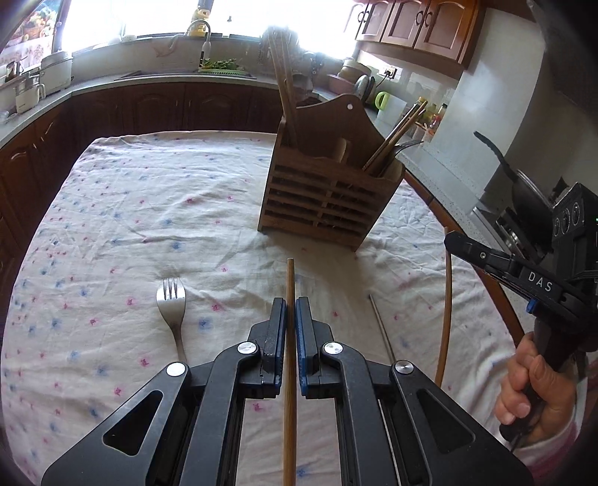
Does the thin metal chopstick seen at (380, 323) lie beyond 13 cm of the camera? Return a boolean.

true

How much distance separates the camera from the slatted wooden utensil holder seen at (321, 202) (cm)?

26.2

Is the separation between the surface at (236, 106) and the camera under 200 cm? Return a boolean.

true

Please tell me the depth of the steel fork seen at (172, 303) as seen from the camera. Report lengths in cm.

18.4

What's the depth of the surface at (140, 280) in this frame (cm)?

19.9

